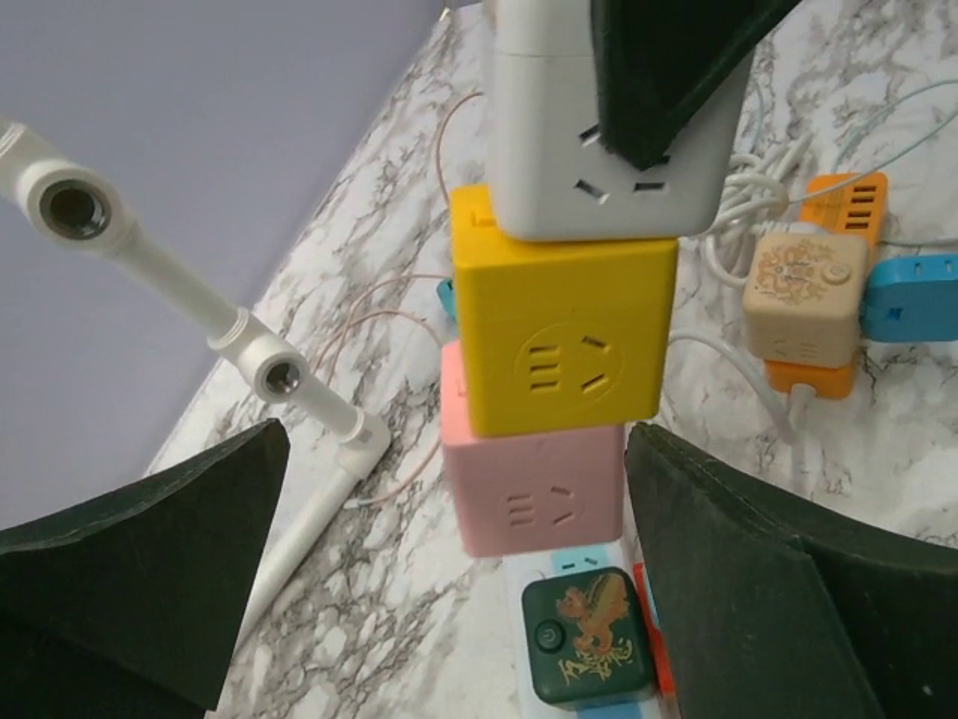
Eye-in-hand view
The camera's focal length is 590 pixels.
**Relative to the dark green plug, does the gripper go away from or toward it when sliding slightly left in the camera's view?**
away from

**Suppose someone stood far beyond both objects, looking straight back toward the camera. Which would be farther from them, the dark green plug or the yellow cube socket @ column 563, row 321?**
the yellow cube socket

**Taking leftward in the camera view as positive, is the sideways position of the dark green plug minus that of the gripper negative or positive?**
negative

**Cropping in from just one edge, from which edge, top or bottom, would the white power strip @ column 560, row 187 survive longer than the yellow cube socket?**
bottom

